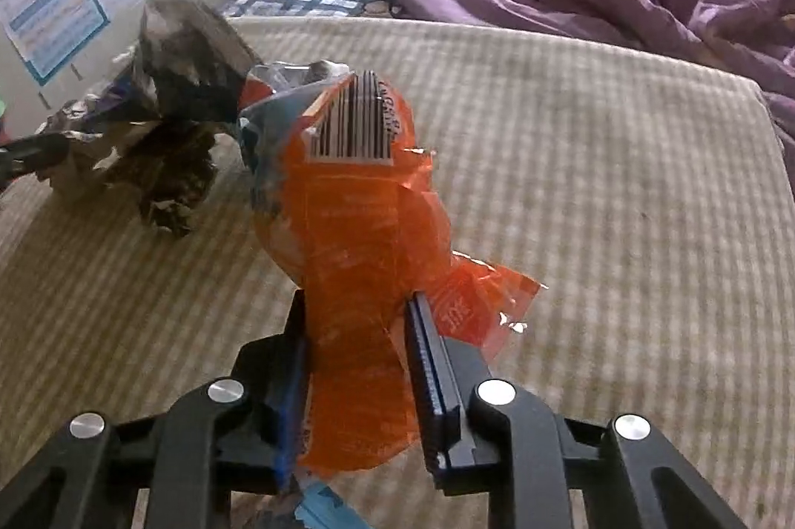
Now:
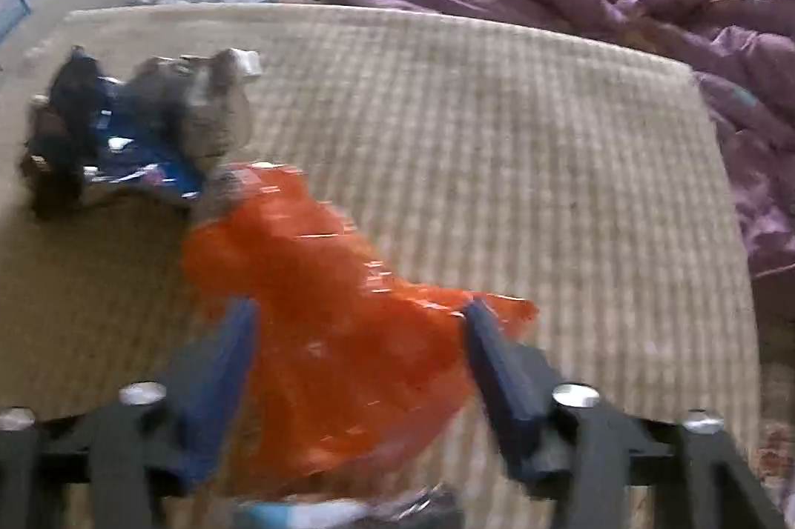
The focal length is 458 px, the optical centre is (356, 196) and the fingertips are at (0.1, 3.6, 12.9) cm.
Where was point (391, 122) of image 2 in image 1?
[471, 132]
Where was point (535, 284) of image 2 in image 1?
[606, 290]
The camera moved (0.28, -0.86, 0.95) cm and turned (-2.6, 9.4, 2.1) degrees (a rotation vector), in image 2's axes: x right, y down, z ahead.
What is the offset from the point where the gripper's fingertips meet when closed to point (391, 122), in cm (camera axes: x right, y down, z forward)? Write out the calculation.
Same point in image 1: (471, 132)
Lens distortion: too large to triangulate
Depth ≈ 23.8 cm
Right of the camera = (x - centre x) * depth / focal length = (391 - 356) * 23.8 / 458 = 1.8 cm
Down from the camera = (y - centre y) * depth / focal length = (122 - 196) * 23.8 / 458 = -3.8 cm
Offset = (right, down, depth) - fingertips = (1.8, -3.8, 23.8) - (0.1, 3.6, 12.9) = (1.7, -7.4, 10.9) cm
Between the fingers? no
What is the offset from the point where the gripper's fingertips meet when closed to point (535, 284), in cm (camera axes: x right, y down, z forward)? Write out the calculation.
Same point in image 1: (606, 290)
Lens distortion: too large to triangulate
Depth ≈ 18.0 cm
Right of the camera ≈ 7.6 cm
Down from the camera ≈ 3.7 cm
Offset = (right, down, depth) - fingertips = (7.6, 3.7, 18.0) - (0.1, 3.6, 12.9) = (7.5, 0.1, 5.1) cm
Between the fingers? no
